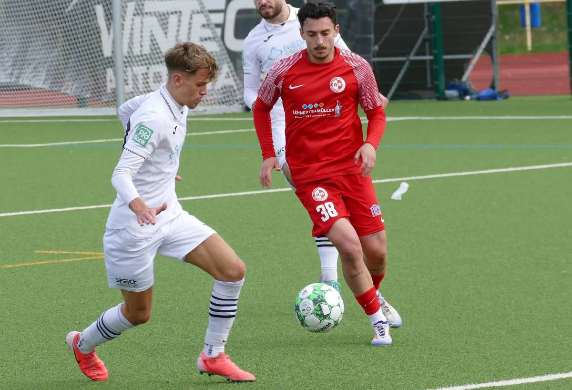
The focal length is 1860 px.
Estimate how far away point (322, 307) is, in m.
9.984
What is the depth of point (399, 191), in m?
19.234
